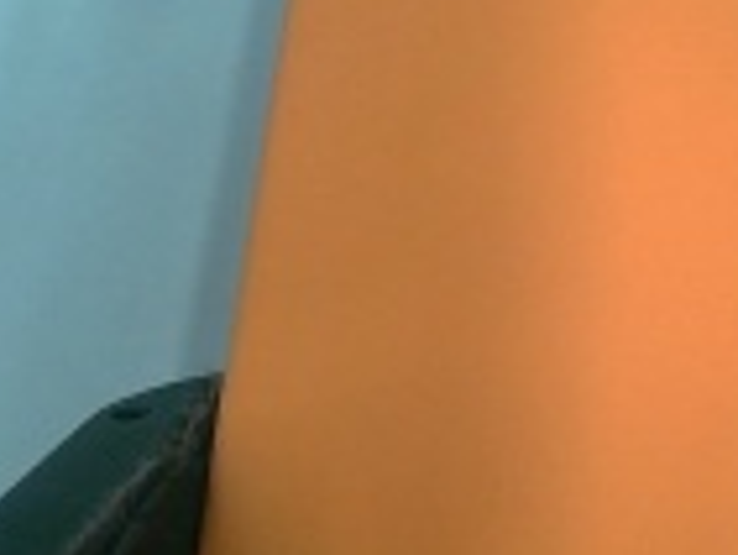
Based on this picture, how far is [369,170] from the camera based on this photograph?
3.32 inches

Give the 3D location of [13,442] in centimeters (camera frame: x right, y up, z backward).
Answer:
(-5.3, -2.6, -18.7)

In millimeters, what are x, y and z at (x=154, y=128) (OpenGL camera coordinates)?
(-34, 24, -199)

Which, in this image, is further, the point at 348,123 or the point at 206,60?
the point at 206,60

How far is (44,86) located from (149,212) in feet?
0.098

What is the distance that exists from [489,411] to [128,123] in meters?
0.136

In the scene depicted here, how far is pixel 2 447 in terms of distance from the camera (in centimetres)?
18.7

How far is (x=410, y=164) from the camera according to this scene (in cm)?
8.4

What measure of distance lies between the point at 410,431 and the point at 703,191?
0.088 ft

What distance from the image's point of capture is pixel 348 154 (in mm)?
85

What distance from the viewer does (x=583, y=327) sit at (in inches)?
3.05

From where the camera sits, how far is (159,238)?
19.3 cm

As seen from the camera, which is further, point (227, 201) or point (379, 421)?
point (227, 201)

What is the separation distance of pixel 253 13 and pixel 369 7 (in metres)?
0.117

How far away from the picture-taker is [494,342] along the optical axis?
0.078m

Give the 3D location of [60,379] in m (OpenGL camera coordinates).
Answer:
(-0.047, -0.016, -0.188)

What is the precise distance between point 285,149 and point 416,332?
17mm

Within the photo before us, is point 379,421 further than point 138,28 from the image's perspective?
No

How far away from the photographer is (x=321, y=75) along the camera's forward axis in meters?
0.088

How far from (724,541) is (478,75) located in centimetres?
3.8

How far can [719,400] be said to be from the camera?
7.4 cm
